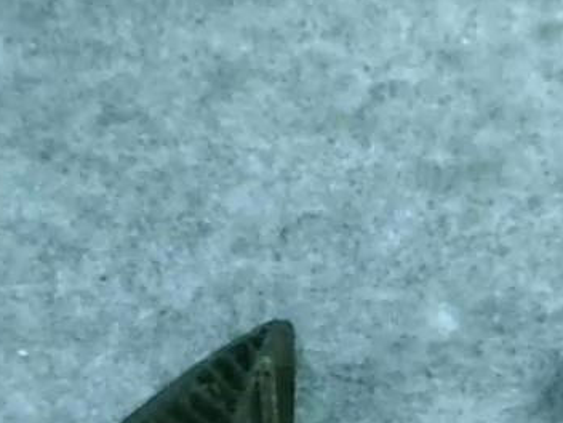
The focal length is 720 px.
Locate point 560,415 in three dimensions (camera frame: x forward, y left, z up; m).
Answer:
(0.119, -0.047, -0.035)

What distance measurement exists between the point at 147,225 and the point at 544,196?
0.067 meters

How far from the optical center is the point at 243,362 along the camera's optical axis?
109 millimetres

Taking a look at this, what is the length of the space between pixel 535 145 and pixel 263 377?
0.185ft

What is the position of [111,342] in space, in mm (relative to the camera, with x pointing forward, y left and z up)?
(129, 29, -22)

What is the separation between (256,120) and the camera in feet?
0.397

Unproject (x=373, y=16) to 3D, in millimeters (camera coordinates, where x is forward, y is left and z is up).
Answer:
(117, -15, 32)

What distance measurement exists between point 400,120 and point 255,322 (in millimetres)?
42

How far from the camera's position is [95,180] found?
0.127 metres

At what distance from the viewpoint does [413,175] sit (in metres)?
0.117

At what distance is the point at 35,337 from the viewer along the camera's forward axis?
0.131 m

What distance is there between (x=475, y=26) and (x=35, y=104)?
0.075m

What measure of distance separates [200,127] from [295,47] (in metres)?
0.021

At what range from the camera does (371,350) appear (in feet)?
0.399

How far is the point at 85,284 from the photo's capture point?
0.422ft

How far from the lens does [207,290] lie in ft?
0.409

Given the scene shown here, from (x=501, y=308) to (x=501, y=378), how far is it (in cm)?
1.2

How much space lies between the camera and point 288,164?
0.121m
